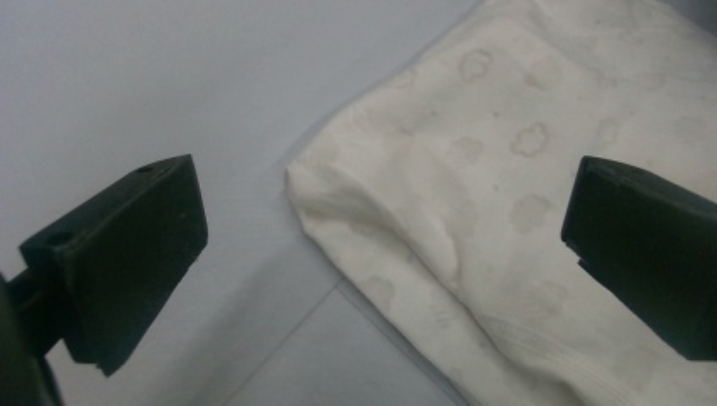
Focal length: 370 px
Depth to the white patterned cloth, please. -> Around 6.5in.
